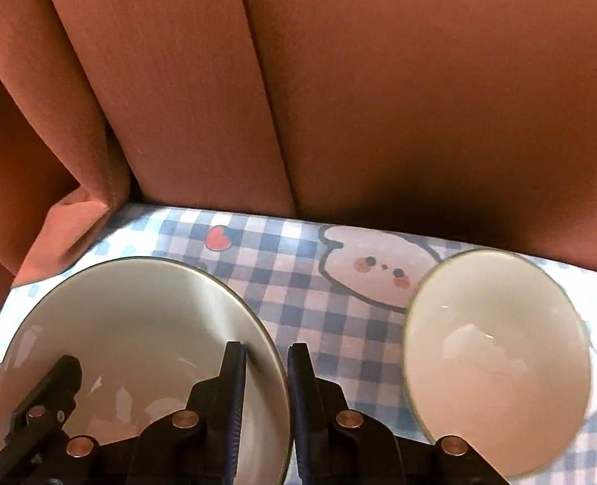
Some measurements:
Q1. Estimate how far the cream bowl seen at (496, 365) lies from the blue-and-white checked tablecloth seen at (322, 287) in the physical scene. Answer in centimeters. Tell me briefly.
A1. Roughly 13.4 cm.

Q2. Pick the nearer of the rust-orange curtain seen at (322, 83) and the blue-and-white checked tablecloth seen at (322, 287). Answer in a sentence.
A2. The rust-orange curtain is the nearer one.

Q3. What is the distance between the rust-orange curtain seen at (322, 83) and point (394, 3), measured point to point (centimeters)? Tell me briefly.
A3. Best guess: 6.2 cm.

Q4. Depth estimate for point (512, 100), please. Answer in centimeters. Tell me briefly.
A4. Estimated at 15.2 cm.

